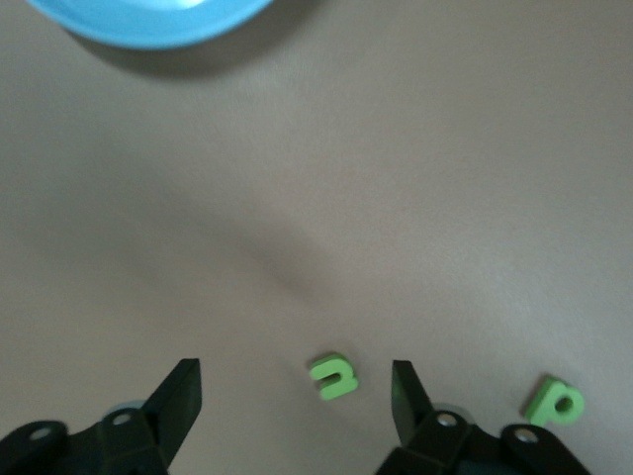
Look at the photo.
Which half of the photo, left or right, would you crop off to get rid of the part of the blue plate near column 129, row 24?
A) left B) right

A

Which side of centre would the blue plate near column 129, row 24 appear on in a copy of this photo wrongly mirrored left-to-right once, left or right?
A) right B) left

A

